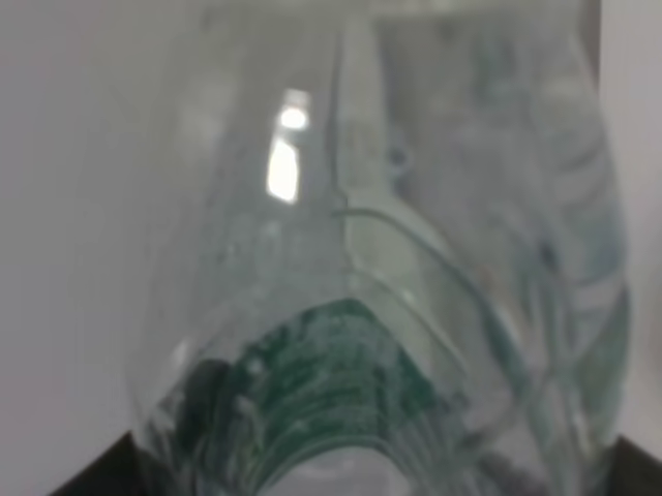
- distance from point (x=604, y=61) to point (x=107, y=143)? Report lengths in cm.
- I'd say 20.3 cm.
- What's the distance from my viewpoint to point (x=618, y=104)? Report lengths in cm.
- The camera is 23.2 cm from point (x=618, y=104).
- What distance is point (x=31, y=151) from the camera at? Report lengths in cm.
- About 26.8 cm from the camera.
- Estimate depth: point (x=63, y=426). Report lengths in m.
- Its depth is about 0.342 m.
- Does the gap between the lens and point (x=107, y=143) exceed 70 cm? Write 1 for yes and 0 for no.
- 0
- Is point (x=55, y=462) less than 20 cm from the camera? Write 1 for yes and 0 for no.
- 0
